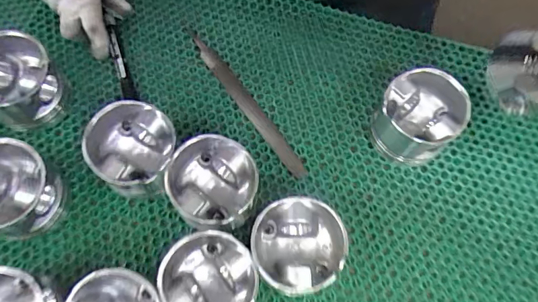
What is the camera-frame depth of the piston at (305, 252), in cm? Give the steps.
Edges: (299, 196), (299, 296)
Physical size across the line of sight ≈ 9.9 cm
Apparent size = 296 − 196 = 100 px
Focal length ≈ 450 px
Depth = focal length × physical size ÷ apparent size = 450 × 9.9 ÷ 100 = 44.5 cm
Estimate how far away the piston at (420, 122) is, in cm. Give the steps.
Edges: (372, 117), (470, 117)
Physical size across the line of sight ≈ 10.7 cm
Apparent size = 470 − 372 = 98 px
Depth = focal length × physical size ÷ apparent size = 450 × 10.7 ÷ 98 = 49.1 cm
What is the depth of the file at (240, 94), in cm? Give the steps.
Edges: (188, 29), (304, 176)
Physical size across the line of sight ≈ 22.4 cm
Apparent size = √((304 − 188)² + (176 − 29)²) = 187 px
Depth = focal length × physical size ÷ apparent size = 450 × 22.4 ÷ 187 = 53.9 cm
